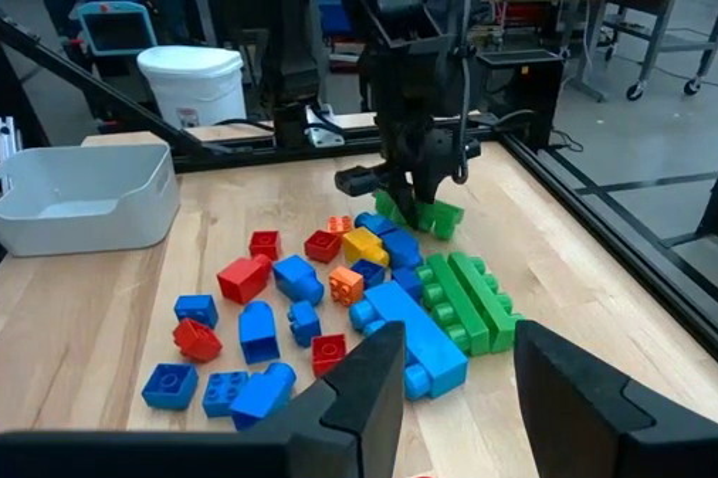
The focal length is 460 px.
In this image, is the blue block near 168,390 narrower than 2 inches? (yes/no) Yes.
